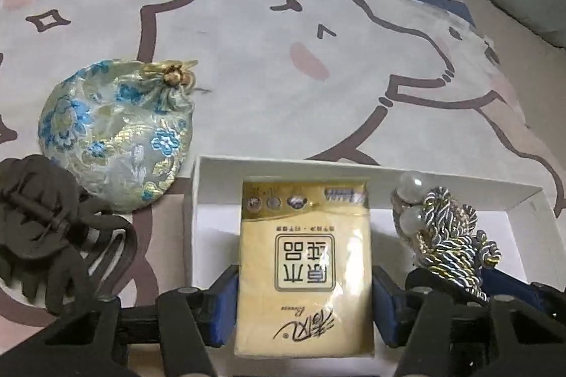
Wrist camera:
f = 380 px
Is the breadth of the yellow tissue pack smaller than 4 inches? Write 1 for yes and 0 for no. 1
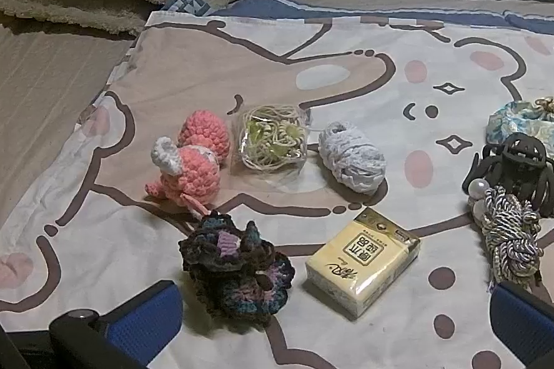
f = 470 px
Is the breadth of the gold packet smaller than 5.3 inches? Write 1 for yes and 0 for no. 1
